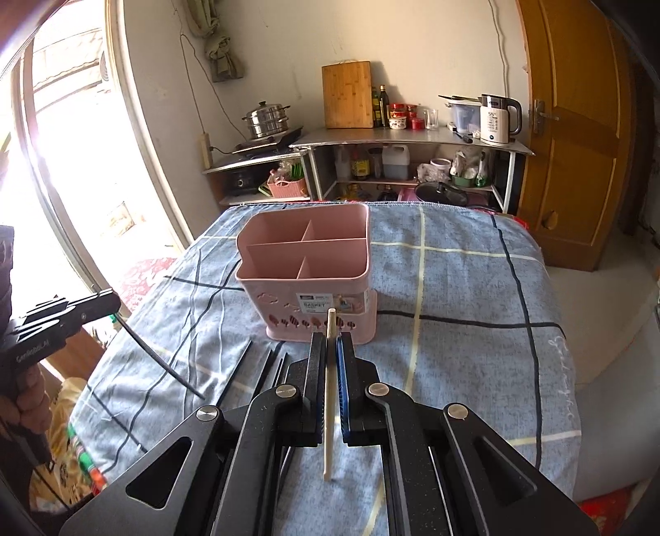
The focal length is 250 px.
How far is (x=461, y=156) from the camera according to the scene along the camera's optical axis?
1.152 metres

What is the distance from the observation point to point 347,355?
98 mm

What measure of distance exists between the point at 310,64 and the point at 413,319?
166.0 cm

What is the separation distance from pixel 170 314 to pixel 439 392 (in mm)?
452

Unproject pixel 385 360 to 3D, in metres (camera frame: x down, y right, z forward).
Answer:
(0.097, 0.067, 0.280)

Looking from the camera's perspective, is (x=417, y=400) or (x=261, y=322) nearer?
(x=417, y=400)

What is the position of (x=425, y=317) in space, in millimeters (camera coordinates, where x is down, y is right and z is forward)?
(53, 127, 314)

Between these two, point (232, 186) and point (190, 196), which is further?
point (232, 186)

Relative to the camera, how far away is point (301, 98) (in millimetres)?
1365

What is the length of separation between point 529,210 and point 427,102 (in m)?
0.851

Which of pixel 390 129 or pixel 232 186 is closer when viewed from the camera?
pixel 390 129

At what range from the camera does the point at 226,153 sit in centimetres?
151.0

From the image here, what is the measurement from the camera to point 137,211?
2943 millimetres

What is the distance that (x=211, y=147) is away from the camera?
4.458 ft

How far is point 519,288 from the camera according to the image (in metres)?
0.306

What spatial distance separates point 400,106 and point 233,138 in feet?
3.785

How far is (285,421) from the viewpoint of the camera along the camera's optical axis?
0.229ft
